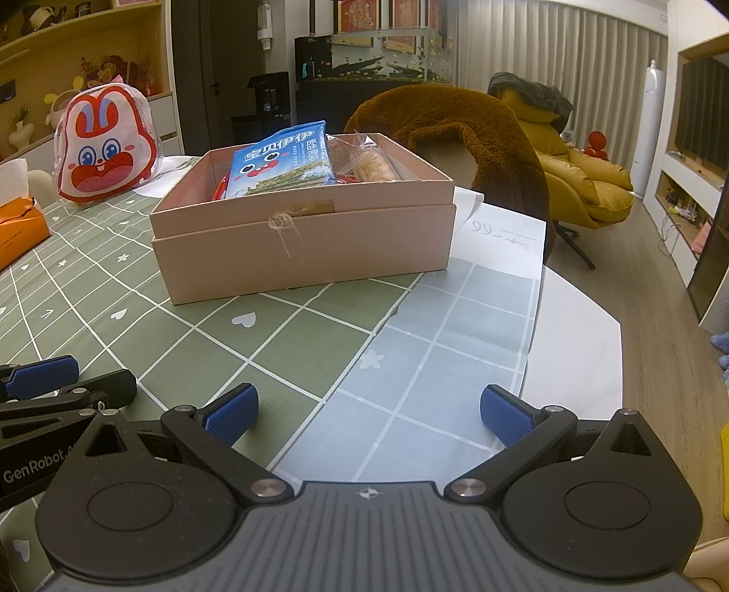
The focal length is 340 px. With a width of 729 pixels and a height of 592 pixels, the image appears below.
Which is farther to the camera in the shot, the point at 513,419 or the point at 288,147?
the point at 288,147

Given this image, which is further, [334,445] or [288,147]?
[288,147]

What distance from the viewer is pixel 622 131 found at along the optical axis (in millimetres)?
2996

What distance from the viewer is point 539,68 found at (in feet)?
10.37

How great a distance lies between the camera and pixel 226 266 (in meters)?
0.20

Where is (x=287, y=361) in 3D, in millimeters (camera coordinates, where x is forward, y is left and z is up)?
(174, 43, -28)

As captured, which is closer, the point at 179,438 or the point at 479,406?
the point at 179,438

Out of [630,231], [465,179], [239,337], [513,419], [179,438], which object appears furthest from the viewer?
[630,231]

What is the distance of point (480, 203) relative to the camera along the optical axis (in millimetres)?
353

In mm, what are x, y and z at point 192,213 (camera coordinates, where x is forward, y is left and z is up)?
(178, 105, 56)

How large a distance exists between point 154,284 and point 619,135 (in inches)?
193.40

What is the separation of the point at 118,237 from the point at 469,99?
68.2 cm

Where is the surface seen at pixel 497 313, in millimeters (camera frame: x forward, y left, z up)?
(206, -82, -4)

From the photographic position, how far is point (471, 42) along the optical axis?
3346mm

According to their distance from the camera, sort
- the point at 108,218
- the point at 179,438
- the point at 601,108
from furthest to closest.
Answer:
the point at 601,108 > the point at 108,218 > the point at 179,438

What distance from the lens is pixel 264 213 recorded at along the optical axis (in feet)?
0.63

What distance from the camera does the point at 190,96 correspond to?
2296 millimetres

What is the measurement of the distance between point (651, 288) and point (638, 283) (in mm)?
111

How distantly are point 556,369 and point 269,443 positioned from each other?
0.512ft

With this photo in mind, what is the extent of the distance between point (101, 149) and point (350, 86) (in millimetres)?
1862

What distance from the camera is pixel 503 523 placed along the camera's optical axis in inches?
1.82

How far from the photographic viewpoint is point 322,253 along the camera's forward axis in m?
0.21

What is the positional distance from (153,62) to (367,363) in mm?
1700
